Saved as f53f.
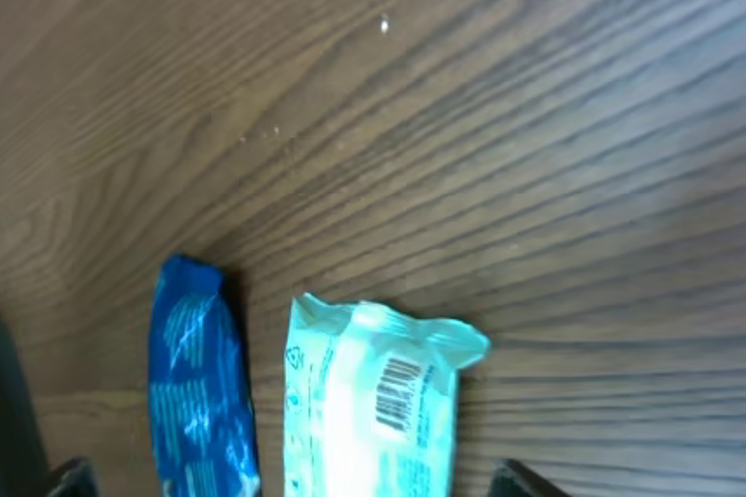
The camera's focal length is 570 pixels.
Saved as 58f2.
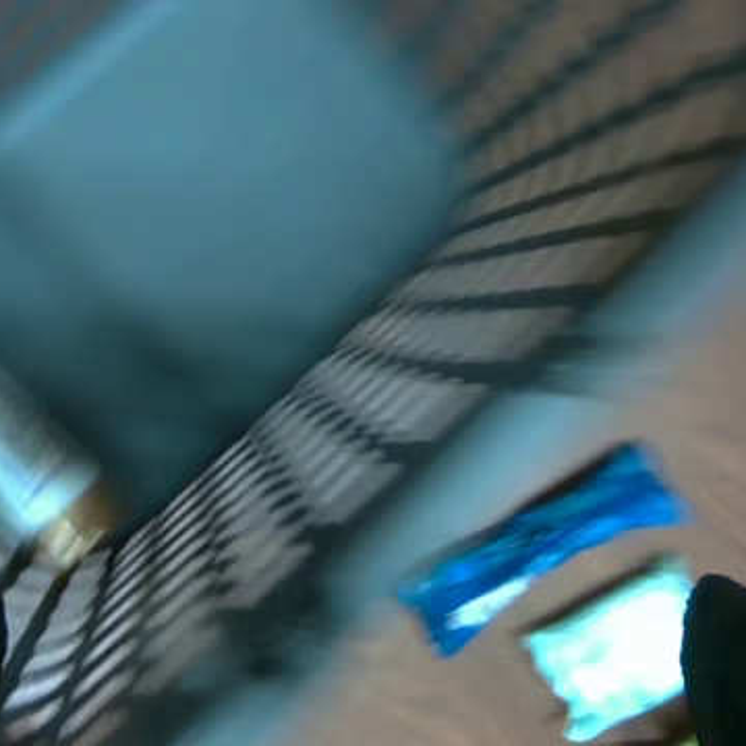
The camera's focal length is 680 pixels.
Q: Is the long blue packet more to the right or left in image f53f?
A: left
